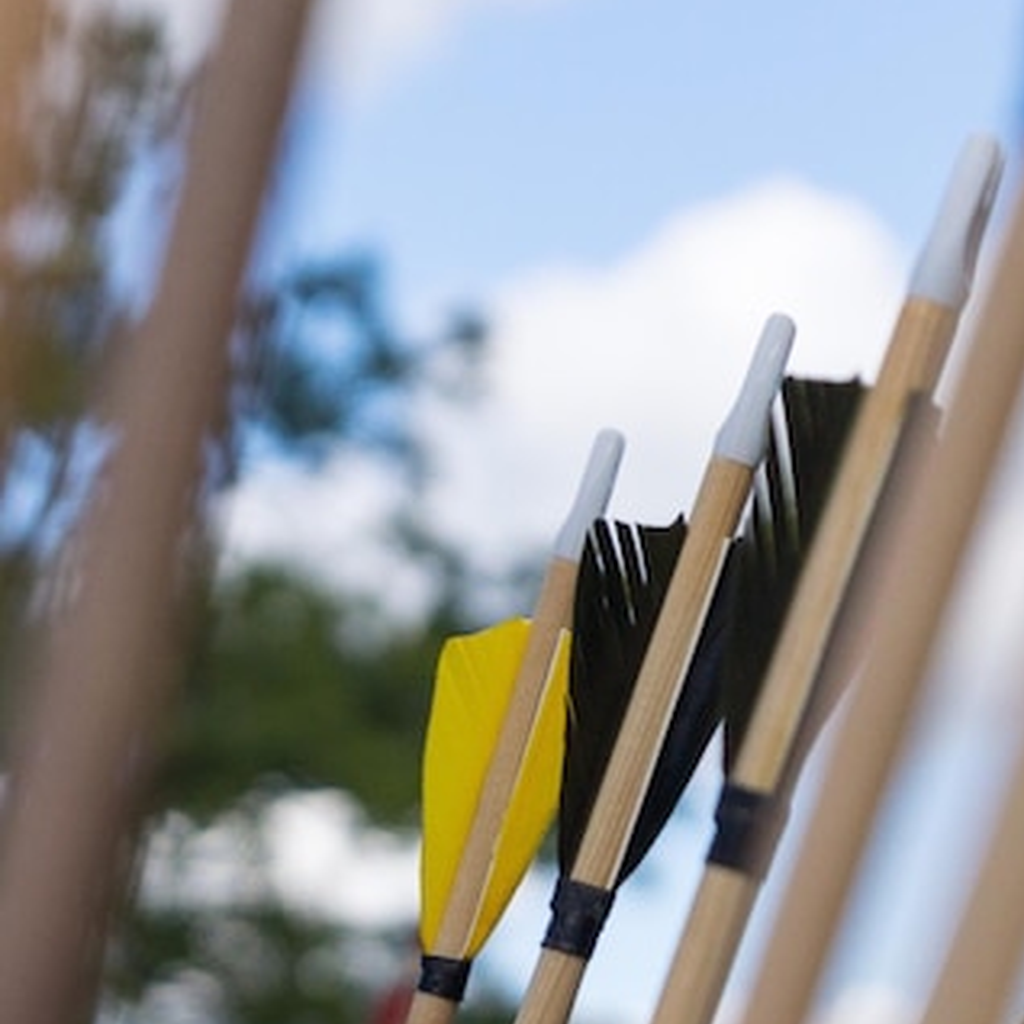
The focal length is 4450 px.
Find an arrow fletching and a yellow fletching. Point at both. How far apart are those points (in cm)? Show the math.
Arrow fletching: at (780, 536), depth ≈ 64.0 cm
Yellow fletching: at (468, 768), depth ≈ 71.8 cm
Difference across the image ≈ 5.9 cm
Depth difference = 71.8 - 64.0 = 7.8 cm
Total distance = sqrt(difference across the image^2 + depth difference^2) = sqrt(5.9^2 + 7.8^2) = 9.8 cm
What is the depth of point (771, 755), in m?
0.60
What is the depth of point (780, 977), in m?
0.53
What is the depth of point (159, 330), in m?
0.50
